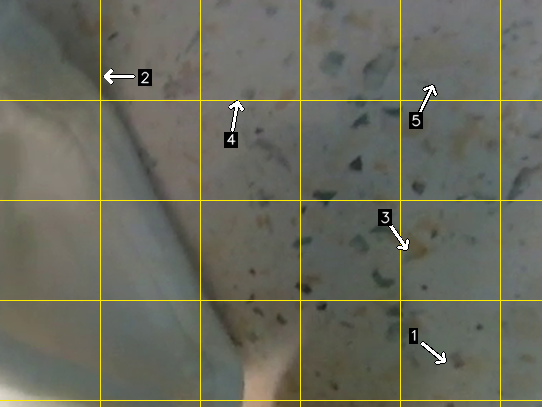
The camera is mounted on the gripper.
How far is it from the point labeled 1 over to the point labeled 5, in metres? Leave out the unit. 0.037
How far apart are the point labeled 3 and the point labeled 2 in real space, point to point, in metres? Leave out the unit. 0.045
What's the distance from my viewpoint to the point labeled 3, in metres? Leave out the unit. 0.079
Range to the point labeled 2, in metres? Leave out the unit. 0.079
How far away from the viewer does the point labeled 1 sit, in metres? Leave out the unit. 0.083
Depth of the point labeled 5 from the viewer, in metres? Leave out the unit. 0.071
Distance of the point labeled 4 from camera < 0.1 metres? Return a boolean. True
